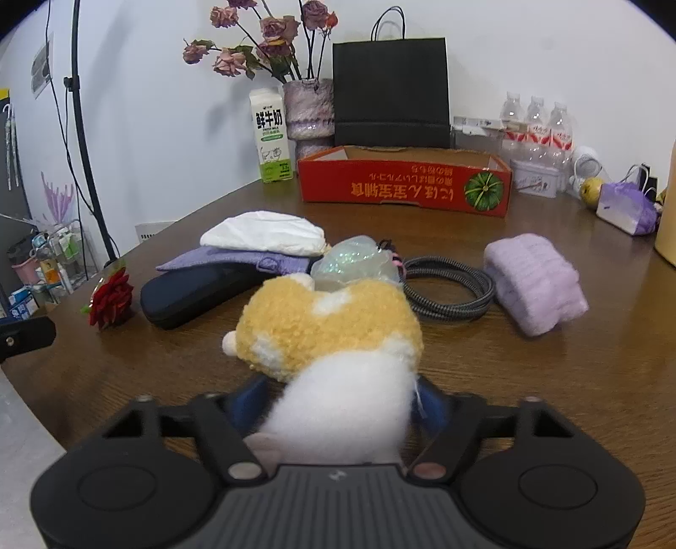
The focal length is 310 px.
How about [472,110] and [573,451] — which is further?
[472,110]

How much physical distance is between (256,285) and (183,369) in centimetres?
10.8

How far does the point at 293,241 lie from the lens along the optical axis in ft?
0.875

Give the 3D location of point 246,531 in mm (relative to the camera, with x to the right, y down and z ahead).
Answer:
(-15, 37, 39)

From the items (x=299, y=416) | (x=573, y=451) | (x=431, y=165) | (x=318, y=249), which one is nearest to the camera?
(x=573, y=451)

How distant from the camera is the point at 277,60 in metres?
0.540

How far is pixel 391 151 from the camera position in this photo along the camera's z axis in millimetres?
604

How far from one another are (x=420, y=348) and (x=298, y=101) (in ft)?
2.200

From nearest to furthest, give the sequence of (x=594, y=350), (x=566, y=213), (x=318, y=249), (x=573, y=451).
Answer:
(x=573, y=451)
(x=594, y=350)
(x=318, y=249)
(x=566, y=213)

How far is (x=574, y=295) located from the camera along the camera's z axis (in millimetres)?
172

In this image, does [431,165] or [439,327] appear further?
[431,165]

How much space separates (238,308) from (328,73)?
0.721 metres

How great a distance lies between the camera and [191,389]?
0.594 ft

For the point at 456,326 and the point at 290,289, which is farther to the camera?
the point at 456,326

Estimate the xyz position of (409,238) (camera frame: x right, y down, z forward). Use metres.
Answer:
(0.081, -0.076, 0.352)

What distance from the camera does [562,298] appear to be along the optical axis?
6.80 inches

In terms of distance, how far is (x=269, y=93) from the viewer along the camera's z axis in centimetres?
59.5

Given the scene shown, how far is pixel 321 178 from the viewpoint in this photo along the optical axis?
0.463 m

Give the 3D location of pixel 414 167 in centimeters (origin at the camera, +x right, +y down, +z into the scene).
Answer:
(10.7, -19.4, 40.8)

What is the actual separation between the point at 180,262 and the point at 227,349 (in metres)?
0.136

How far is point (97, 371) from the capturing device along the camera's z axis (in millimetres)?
193

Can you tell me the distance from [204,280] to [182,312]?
0.107ft

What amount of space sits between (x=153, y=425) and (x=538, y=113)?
839 millimetres
